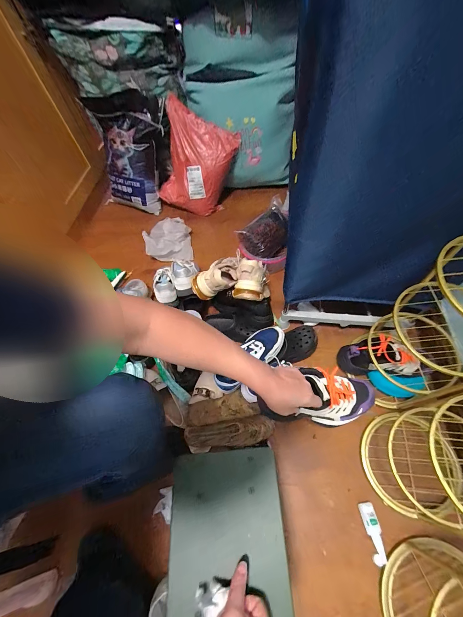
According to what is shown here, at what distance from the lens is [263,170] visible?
1166 millimetres

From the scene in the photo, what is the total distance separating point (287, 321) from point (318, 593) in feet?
2.330

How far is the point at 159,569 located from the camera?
1.780 ft

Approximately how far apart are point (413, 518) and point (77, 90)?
185.2 cm

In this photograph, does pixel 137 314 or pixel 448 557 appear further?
pixel 448 557

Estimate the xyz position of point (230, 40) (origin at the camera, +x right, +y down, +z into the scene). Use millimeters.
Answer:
(3, -847, 857)

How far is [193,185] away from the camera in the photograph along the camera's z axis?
1.118m

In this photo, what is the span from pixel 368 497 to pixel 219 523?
0.437 m

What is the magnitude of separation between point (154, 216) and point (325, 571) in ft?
4.749

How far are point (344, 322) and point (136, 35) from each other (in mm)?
1204

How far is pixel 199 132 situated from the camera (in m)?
1.027

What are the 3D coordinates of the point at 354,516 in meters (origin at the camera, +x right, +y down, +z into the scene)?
(0.318, 0.542, 0.561)

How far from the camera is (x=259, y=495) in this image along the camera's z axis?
419 millimetres

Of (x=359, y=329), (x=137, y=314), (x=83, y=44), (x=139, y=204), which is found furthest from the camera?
(x=139, y=204)

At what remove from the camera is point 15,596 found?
1.596 feet

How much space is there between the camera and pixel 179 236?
1.113 m

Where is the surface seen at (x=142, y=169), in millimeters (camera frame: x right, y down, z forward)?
(-377, -582, 1128)

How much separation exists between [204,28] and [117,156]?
55.3cm

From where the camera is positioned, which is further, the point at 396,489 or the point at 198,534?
the point at 396,489

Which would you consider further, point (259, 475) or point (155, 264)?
point (155, 264)

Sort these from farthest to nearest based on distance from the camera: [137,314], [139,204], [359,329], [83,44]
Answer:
[139,204], [83,44], [359,329], [137,314]

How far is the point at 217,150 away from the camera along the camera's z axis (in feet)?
3.440

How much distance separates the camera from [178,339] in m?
0.363
